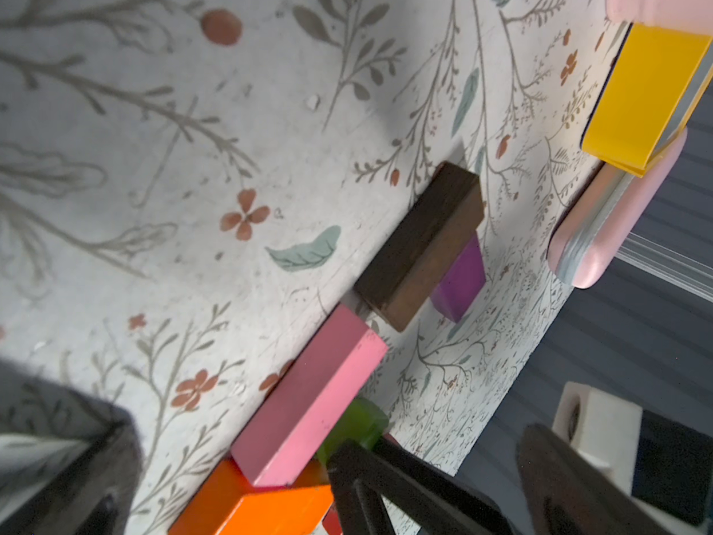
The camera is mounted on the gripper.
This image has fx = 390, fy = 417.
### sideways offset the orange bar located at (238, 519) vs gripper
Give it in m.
0.031 meters left, roughly.

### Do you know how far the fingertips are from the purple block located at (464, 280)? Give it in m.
0.112 meters in a straight line.

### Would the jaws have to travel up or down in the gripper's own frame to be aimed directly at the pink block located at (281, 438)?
It's down.

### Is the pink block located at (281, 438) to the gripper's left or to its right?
The answer is left.

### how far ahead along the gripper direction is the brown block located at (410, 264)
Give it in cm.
Close to 5.5 centimeters.

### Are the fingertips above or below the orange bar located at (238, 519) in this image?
In the image, the fingertips are above the orange bar located at (238, 519).

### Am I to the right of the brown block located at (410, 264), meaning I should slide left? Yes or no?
No

